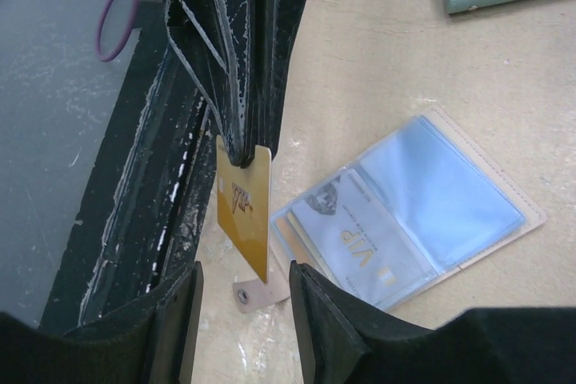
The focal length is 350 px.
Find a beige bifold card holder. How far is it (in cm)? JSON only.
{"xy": [420, 208], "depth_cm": 23.0}
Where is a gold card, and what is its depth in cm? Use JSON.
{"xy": [243, 184], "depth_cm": 15.2}
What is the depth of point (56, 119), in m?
0.42
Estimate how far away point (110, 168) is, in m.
0.36
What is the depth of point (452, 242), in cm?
21.6
